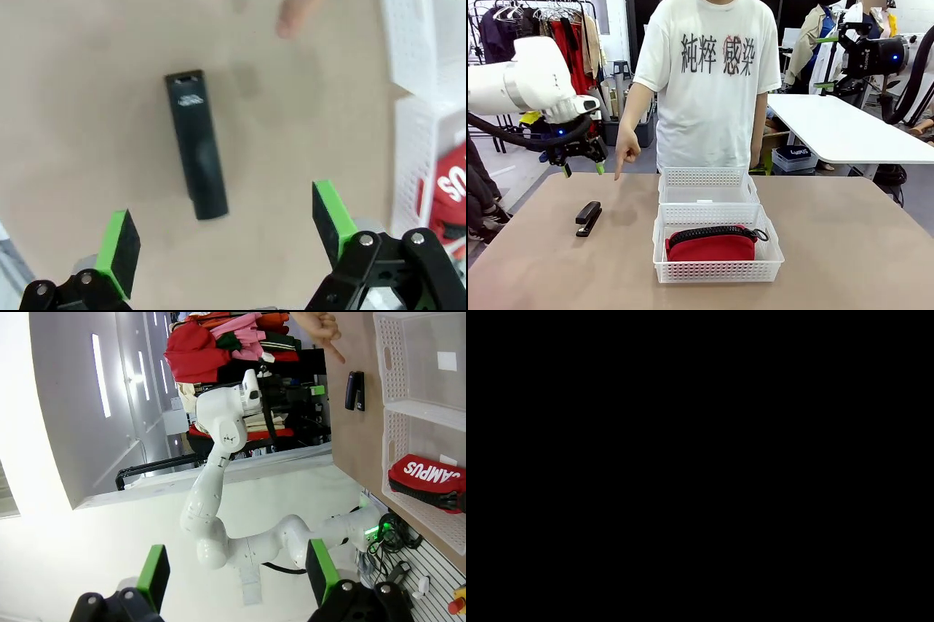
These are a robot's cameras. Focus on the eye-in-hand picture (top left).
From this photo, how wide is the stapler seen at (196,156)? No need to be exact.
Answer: 0.03 metres.
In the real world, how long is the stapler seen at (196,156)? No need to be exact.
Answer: 0.12 metres.
